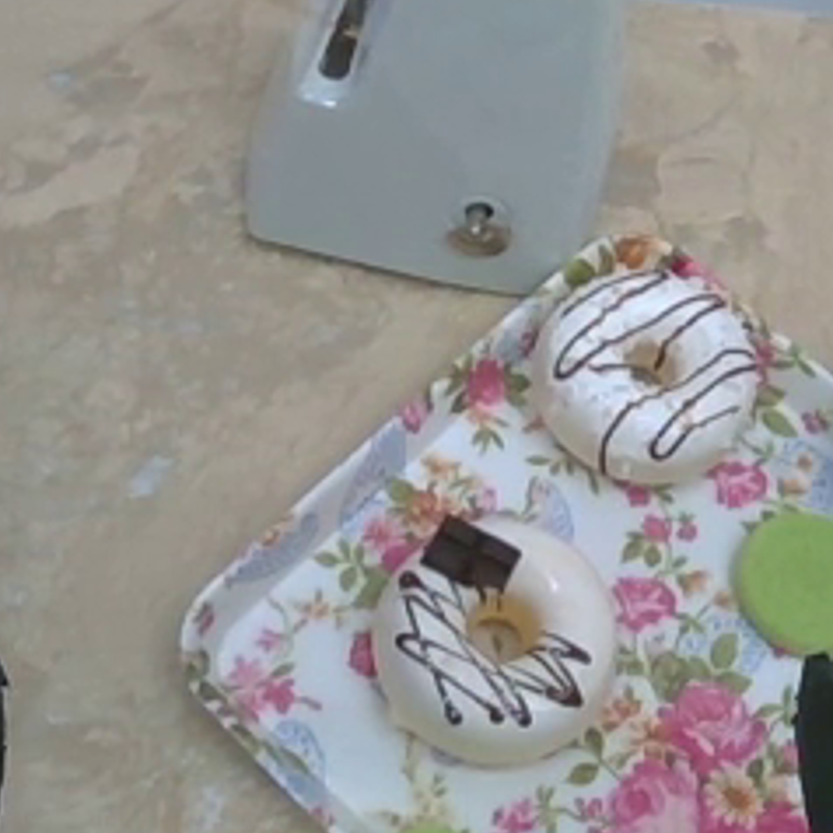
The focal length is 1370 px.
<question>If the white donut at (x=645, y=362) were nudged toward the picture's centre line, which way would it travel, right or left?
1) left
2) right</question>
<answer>1</answer>
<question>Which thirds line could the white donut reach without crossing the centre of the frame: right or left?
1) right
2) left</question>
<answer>1</answer>
